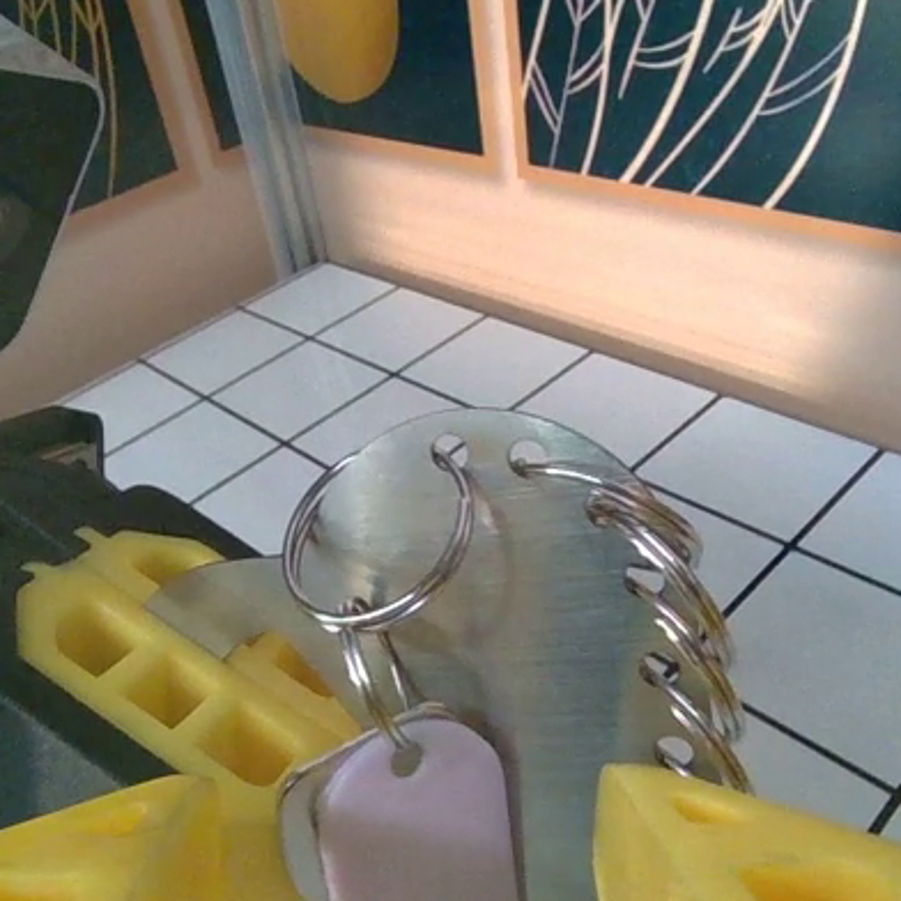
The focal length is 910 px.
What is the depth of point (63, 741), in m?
0.096
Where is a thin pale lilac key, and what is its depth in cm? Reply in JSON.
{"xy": [417, 846], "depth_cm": 9.6}
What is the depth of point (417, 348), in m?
0.675
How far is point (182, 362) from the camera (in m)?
0.722
